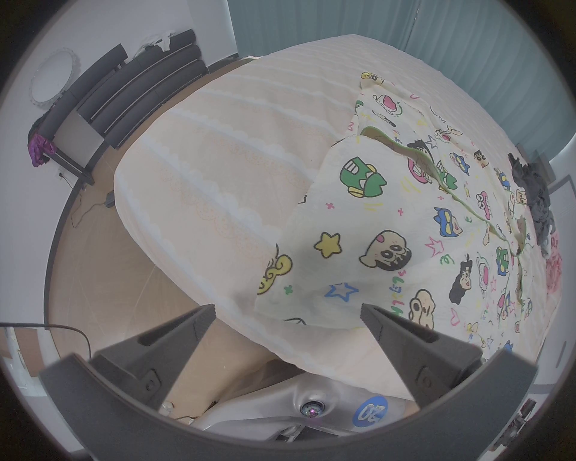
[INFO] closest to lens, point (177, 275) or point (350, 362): point (350, 362)
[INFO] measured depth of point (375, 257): 12.3 centimeters
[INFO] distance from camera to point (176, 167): 16.0 centimeters
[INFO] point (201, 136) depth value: 17.7 centimeters
